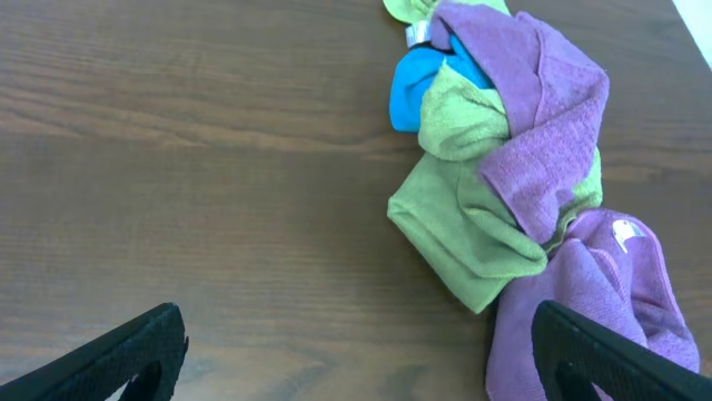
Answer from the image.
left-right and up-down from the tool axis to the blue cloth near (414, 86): right by 5.9 cm, up by 2.5 cm
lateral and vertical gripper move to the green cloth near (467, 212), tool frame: right by 9.9 cm, down by 6.9 cm
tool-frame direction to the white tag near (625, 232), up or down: down
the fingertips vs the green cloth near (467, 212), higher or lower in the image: lower
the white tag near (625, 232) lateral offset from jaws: right by 23.4 cm
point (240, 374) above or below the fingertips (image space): below
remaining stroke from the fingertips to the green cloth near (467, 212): 20.9 cm
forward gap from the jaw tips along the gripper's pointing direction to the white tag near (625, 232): 19.8 cm
